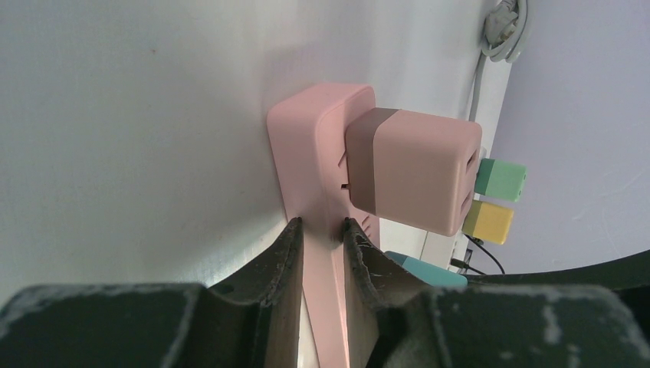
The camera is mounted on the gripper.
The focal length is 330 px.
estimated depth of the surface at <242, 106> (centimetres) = 11.8
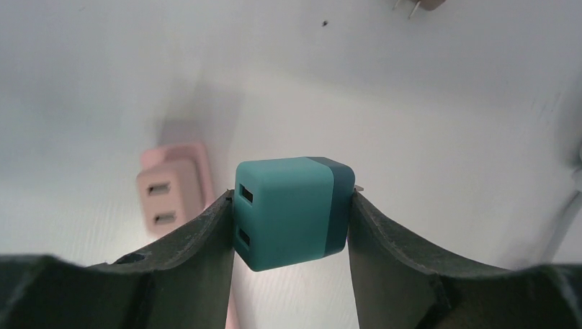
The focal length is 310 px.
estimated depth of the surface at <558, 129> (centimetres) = 24.1
